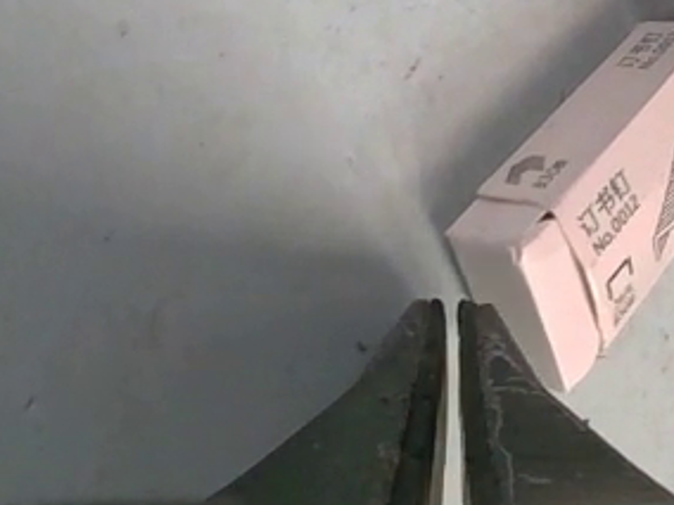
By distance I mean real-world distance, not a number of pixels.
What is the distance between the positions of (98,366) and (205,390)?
1.5 centimetres

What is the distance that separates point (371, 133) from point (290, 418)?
0.04 m

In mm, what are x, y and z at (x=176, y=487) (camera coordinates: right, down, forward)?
(-19, 29, 129)

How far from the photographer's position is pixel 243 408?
5.30 inches

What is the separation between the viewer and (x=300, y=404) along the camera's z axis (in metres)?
0.14

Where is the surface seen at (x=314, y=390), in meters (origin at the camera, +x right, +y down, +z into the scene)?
(-0.003, 0.019, 0.142)

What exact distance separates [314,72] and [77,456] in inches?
2.24

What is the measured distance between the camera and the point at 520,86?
16.5 cm

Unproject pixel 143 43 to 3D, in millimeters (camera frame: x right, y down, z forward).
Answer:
(-22, -25, 122)

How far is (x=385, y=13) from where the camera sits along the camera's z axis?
0.476 feet

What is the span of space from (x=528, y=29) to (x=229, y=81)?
6.0 cm

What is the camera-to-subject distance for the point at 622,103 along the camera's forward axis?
0.524 ft

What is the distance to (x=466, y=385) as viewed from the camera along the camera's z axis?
11.5cm

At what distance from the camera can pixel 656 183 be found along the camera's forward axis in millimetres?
159

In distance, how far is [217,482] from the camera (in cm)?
13.3

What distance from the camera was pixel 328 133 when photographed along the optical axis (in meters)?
0.14

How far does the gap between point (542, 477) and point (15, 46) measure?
0.234ft

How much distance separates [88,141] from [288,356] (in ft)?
0.13
